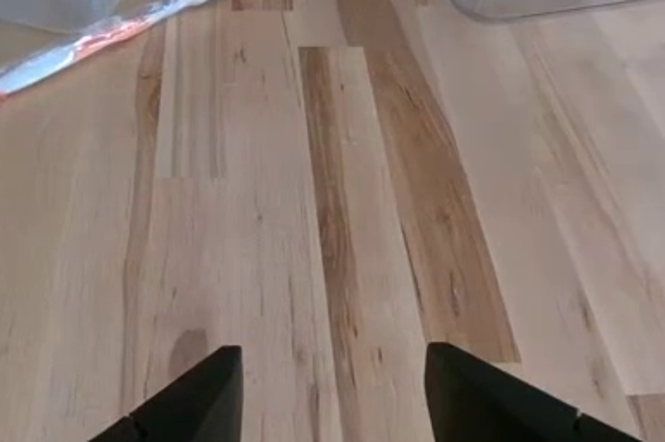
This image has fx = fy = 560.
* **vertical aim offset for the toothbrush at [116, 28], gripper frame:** up 74 millimetres
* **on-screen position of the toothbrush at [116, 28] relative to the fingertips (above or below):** above
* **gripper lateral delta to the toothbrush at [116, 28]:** left 126 millimetres
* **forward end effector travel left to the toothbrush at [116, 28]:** 299 millimetres
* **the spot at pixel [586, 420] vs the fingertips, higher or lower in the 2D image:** lower
